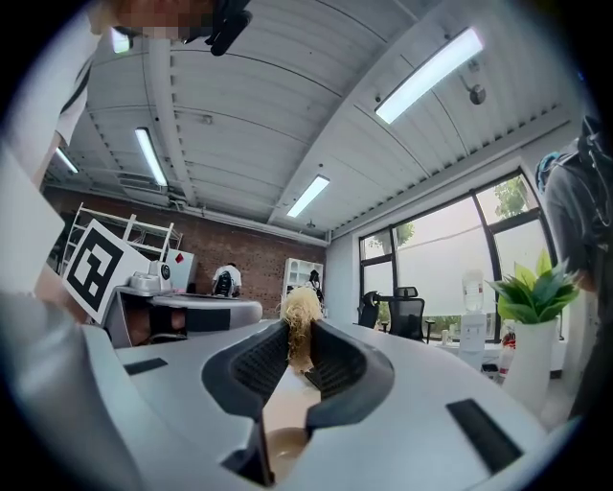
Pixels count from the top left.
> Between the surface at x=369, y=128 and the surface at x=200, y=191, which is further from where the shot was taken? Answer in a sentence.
The surface at x=200, y=191 is farther.
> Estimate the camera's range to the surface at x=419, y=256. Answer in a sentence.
I'd say 223 centimetres.
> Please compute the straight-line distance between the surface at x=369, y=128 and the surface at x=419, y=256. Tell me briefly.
Estimated: 225 centimetres.
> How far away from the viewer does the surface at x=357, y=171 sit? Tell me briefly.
202 centimetres or so.
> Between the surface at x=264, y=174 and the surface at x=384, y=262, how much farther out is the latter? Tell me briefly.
62 centimetres more distance.
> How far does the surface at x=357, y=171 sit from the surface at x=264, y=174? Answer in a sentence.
The distance is about 152 centimetres.
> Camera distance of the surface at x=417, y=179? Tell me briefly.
193 centimetres from the camera.
